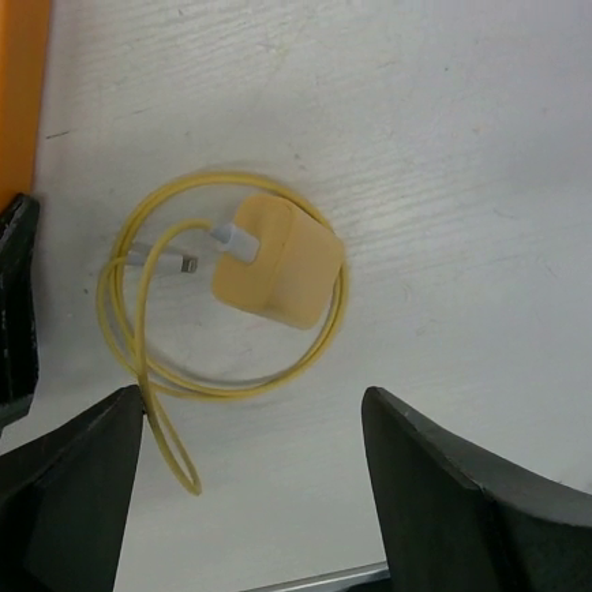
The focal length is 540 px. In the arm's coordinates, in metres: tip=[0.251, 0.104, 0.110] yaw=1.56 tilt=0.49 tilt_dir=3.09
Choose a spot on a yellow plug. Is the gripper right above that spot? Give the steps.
Yellow plug: at (283, 283)
Going straight down, the gripper lands at: (249, 292)
Gap right in the picture: about 0.012 m
Gap up in the picture: about 0.019 m
Picture right, in the arm's axes = (cos(yaw), sin(yaw)) = (cos(1.56), sin(1.56)) = (0.011, 1.000)
Picture up, in the arm's axes = (-sin(yaw), cos(yaw)) = (-1.000, 0.011)
Move = gap right * picture right + gap up * picture up = 0.012 * (0.011, 1.000) + 0.019 * (-1.000, 0.011) = (-0.019, 0.012) m
Target = tip + move = (0.251, 0.104) + (-0.019, 0.012) = (0.232, 0.116) m
Length of the move = sqrt((-0.019)^2 + 0.012^2) = 0.022 m
Lined up (within 0.02 m)? 0.022 >= 0.02, so no
